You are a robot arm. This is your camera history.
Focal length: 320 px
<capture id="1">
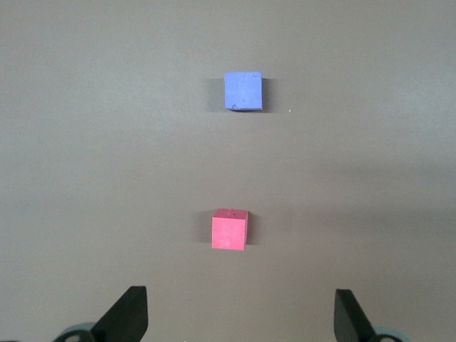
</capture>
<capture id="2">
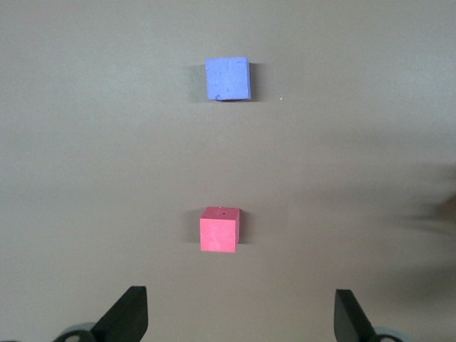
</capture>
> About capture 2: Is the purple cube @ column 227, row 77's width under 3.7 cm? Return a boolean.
False
